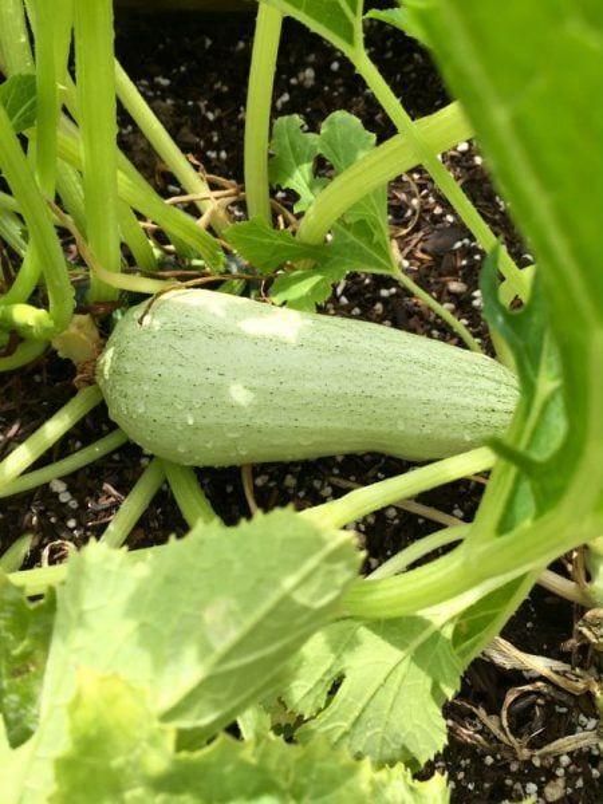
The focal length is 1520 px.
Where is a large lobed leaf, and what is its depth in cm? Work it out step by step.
Location: (377, 688)
Edge pixels: (284, 689), (457, 685)
Apparent span = √((457 − 284)² + (689 − 685)²) = 173 px
Real span ≈ 7.1 cm
Depth = focal length × real span ÷ apparent span = 1520 × 7.1 ÷ 173 = 62.4 cm
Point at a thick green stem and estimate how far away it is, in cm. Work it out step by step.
Location: (438, 172)
Edge pixels: (358, 56), (527, 295)
Apparent span = √((527 − 358)² + (295 − 56)²) = 293 px
Real span ≈ 11.7 cm
Depth = focal length × real span ÷ apparent span = 1520 × 11.7 ÷ 293 = 60.7 cm
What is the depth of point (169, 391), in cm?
67.2
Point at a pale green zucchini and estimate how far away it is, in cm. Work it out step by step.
Location: (294, 386)
Edge pixels: (97, 370), (515, 402)
Apparent span = √((515 − 97)² + (402 − 370)²) = 419 px
Real span ≈ 18.7 cm
Depth = focal length × real span ÷ apparent span = 1520 × 18.7 ÷ 419 = 67.8 cm
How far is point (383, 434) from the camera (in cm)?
68.6
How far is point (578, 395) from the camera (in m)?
0.408
